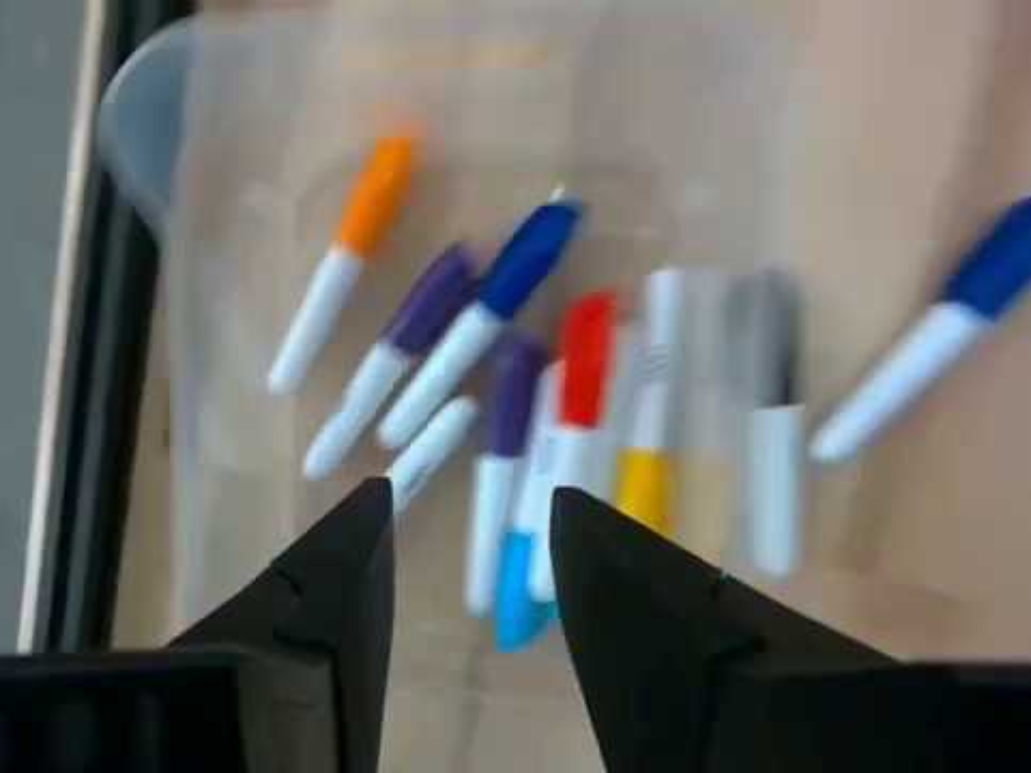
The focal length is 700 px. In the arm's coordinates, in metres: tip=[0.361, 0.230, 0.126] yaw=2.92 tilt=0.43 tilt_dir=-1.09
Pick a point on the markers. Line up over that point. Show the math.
Markers: at (550, 419)
Going straight down, the gripper lands at: (546, 452)
Gap right in the picture ~ 0.001 m
Gap up in the picture ~ 0.009 m
Picture right, in the arm's axes = (cos(yaw), sin(yaw)) = (cos(2.92), sin(2.92)) = (-0.976, 0.220)
Picture up, in the arm's axes = (-sin(yaw), cos(yaw)) = (-0.220, -0.976)
Move = gap right * picture right + gap up * picture up = 0.001 * (-0.976, 0.220) + 0.009 * (-0.220, -0.976) = (-0.003, -0.009) m
Goal = tip + move = (0.361, 0.230) + (-0.003, -0.009) = (0.358, 0.221) m
Length of the move = sqrt((-0.003)**2 + (-0.009)**2) = 0.009 m
Already lined up (within 0.02 m)? 0.009 < 0.02, so yes
